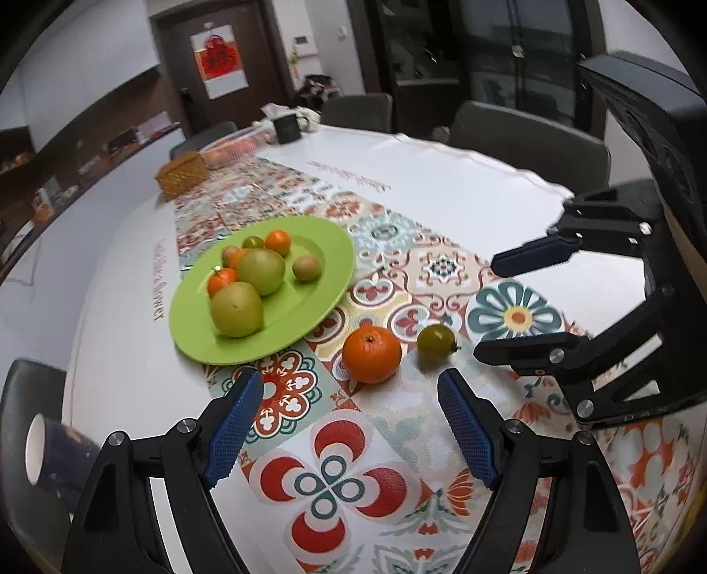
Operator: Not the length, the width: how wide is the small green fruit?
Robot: 30 mm.
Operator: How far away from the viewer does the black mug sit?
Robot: 739 mm.
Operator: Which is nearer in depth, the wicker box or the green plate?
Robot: The green plate.
